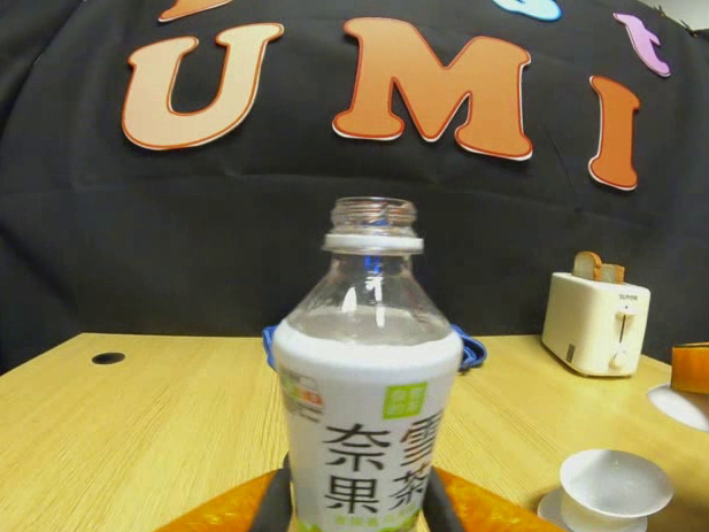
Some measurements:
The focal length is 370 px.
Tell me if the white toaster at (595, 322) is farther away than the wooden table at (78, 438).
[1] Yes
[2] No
[1] Yes
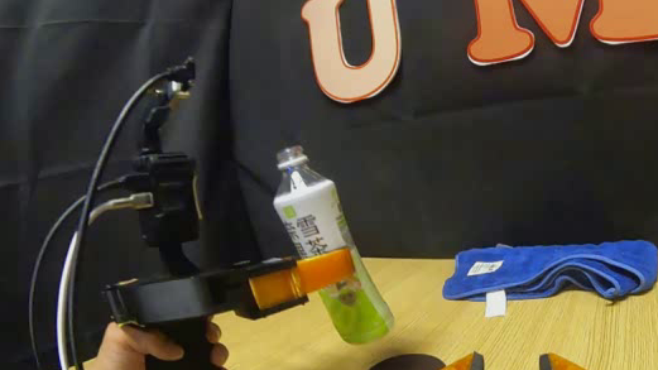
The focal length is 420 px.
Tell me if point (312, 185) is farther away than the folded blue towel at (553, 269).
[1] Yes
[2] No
[2] No
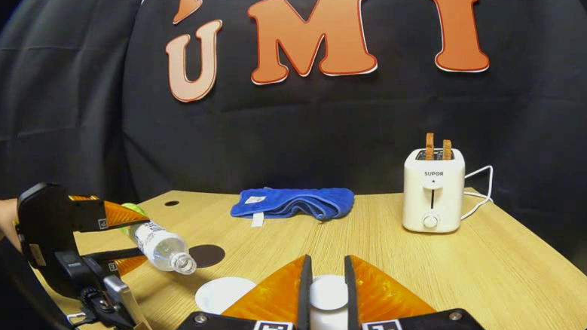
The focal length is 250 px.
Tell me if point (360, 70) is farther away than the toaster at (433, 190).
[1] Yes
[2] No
[1] Yes
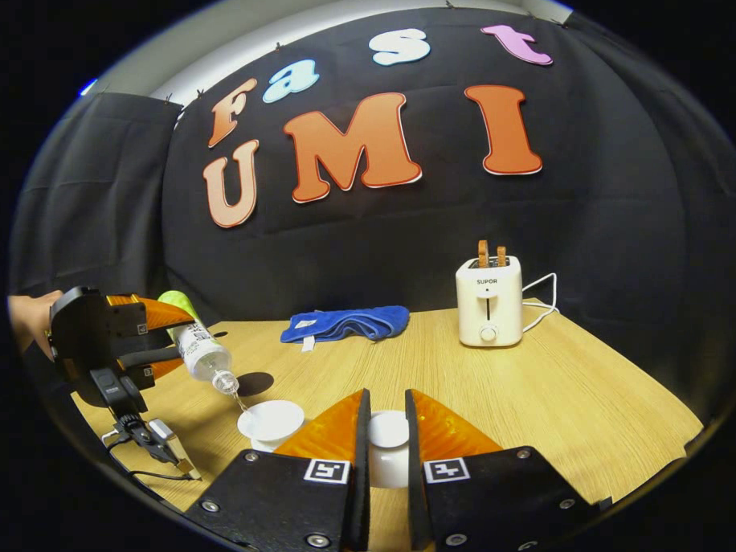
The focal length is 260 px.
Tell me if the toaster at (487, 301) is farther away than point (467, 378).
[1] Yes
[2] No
[1] Yes
